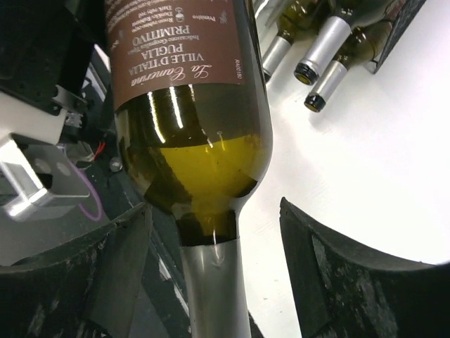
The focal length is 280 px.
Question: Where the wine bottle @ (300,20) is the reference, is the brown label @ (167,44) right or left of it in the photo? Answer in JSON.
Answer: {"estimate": "left"}

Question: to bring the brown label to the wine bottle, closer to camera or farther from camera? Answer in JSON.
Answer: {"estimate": "farther"}

